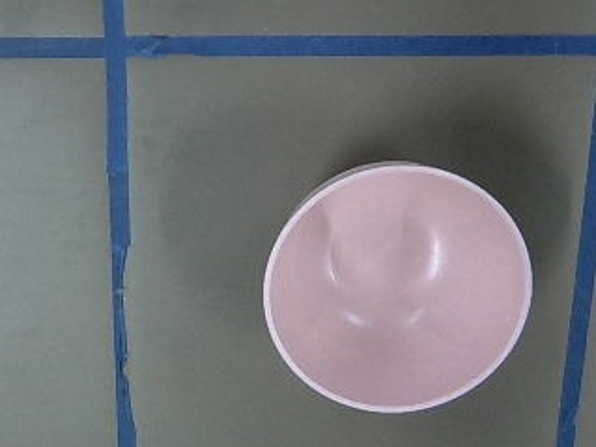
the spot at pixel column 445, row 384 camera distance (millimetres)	424
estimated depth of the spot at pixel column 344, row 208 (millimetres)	435
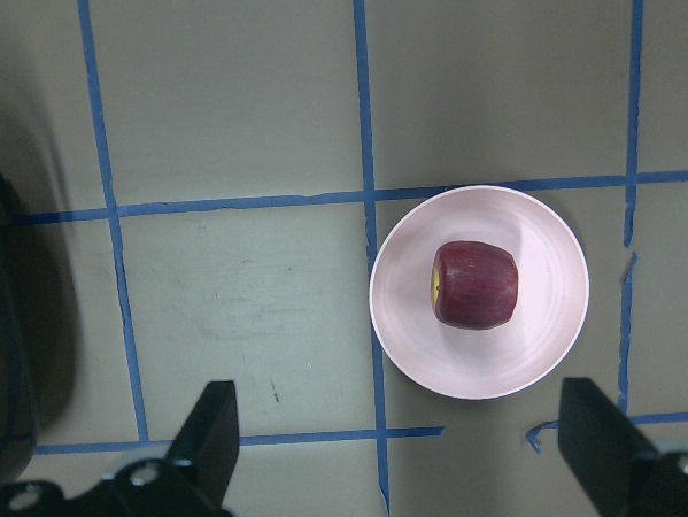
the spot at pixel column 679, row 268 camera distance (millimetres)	497
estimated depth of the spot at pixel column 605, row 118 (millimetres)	476
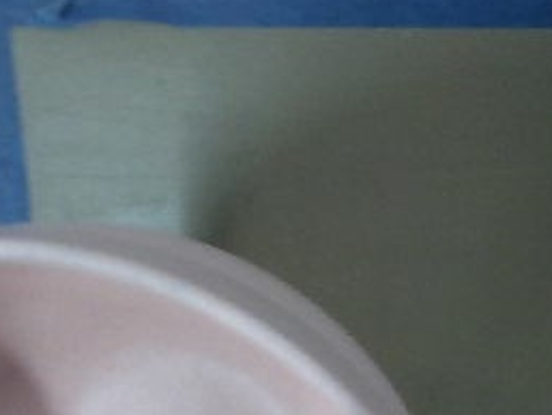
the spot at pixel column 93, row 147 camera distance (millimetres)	227
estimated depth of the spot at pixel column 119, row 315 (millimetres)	180
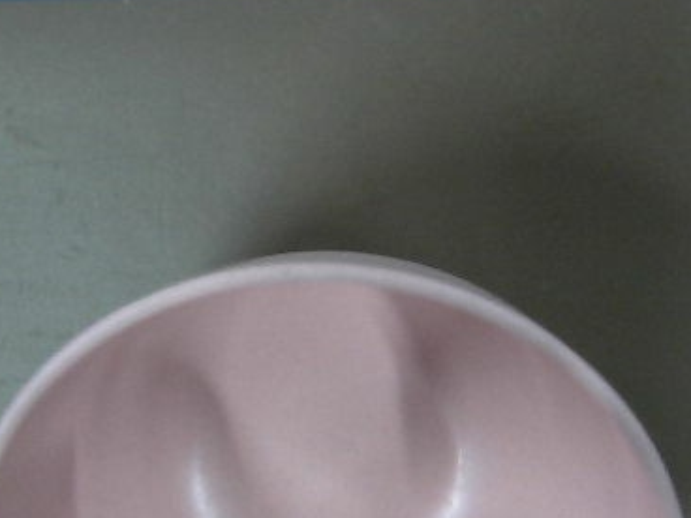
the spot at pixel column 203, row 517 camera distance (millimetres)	193
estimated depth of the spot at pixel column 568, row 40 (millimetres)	171
